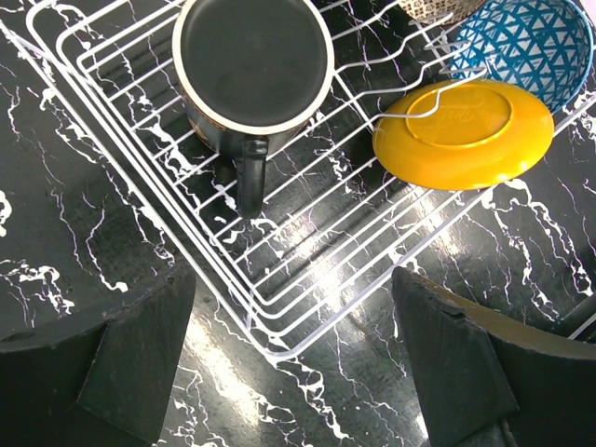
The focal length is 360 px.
Question: Hey, can you tell me whether the gripper is to the left of the light-blue cup?
Answer: yes

Question: In the camera view, which way is the dish rack at pixel x=291, y=270 from the light-blue cup: left or right?
Answer: left

Question: Please determine whether the yellow plate at pixel x=489, y=130 exceeds 14 in in straight-line distance from the gripper's fingertips.
Answer: no

Question: do the fingertips undershoot the light-blue cup when the gripper goes 4 in forward?
Answer: yes

Question: Up or down: where is the yellow plate at pixel x=489, y=130 in the image relative to the dish rack at pixel x=291, y=270?
Answer: up

Question: With respect to the picture, does the dish rack at pixel x=291, y=270 head down or up to reach the light-blue cup?
Answer: up

Question: do the fingertips undershoot the dish rack at pixel x=291, y=270 when the gripper goes 10 in forward?
Answer: no

